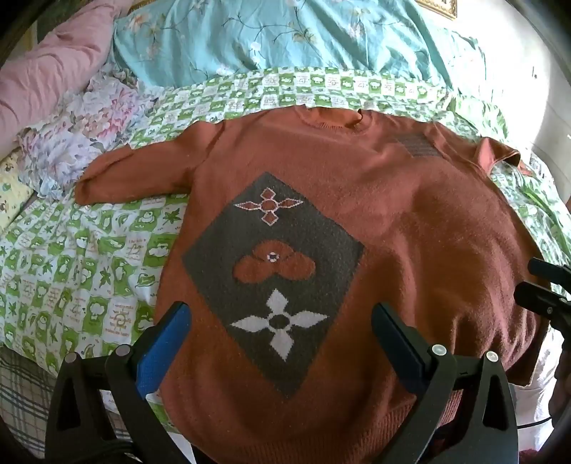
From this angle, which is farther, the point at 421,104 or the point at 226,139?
the point at 421,104

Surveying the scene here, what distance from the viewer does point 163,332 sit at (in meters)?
0.077

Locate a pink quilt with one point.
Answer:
(46, 75)

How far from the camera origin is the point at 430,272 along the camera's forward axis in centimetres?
18.6

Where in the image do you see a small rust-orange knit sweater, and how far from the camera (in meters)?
[410,221], 0.233 meters

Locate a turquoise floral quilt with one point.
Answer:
(286, 36)

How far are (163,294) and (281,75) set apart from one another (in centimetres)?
57.8

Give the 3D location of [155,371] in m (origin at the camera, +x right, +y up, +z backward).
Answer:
(-0.050, -0.052, -0.065)

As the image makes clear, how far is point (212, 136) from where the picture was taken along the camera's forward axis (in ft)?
1.174

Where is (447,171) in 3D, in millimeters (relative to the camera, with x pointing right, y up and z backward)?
(278, 114, -279)

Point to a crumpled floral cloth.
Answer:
[89,117]

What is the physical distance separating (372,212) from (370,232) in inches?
1.26

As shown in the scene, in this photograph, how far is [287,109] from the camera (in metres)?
0.403

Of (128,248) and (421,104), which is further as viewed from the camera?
(421,104)

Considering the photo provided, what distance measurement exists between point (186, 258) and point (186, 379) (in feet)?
0.376

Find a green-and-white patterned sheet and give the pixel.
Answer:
(71,263)

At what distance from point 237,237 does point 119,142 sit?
47.7 centimetres

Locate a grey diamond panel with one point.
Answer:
(274, 271)

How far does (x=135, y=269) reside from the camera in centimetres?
19.6

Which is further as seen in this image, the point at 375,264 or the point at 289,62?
the point at 289,62

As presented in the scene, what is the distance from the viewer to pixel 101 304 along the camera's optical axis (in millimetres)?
173

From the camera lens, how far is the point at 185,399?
0.122 metres

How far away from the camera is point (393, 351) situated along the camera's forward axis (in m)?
0.077
